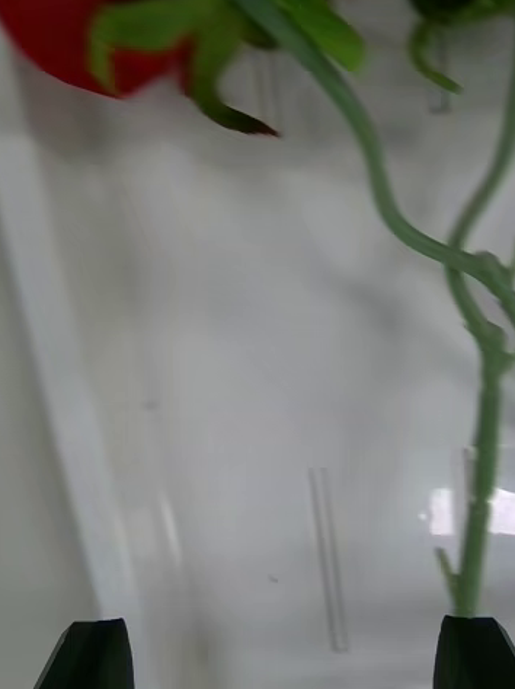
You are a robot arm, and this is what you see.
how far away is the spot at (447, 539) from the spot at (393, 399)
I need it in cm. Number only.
5.7
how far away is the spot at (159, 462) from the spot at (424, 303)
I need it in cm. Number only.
9.9
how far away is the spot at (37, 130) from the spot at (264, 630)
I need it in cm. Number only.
18.0
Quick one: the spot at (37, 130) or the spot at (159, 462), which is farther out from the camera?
spot at (159, 462)
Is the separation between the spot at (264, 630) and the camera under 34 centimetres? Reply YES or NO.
YES
